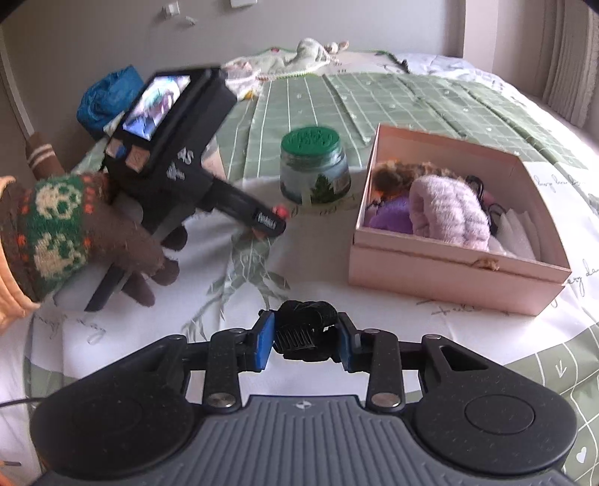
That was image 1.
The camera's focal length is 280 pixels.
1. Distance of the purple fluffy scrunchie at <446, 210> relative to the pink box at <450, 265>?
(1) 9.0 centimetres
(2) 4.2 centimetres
(2)
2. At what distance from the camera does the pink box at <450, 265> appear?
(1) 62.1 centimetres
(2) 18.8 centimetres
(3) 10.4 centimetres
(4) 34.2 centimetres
(2)
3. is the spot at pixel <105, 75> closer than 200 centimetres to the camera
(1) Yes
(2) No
(1)
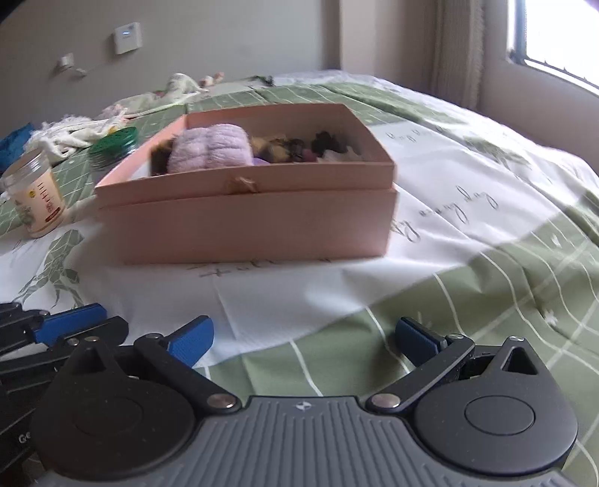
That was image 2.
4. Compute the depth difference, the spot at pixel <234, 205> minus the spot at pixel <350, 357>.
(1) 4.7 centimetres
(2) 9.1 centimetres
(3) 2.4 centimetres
(3)
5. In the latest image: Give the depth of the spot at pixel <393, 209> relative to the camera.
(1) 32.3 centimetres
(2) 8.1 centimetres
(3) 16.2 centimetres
(3)
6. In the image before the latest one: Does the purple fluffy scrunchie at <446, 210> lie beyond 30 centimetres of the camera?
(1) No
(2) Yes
(1)
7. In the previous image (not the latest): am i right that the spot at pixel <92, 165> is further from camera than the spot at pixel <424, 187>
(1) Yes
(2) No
(1)
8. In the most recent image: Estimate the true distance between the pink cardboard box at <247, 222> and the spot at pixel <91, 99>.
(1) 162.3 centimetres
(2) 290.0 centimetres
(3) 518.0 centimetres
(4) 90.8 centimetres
(1)
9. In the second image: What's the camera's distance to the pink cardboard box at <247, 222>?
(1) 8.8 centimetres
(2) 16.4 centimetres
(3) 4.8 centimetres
(2)
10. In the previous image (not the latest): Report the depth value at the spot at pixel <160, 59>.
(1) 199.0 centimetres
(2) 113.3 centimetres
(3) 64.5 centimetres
(2)
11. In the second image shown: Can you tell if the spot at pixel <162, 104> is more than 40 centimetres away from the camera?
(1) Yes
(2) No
(1)
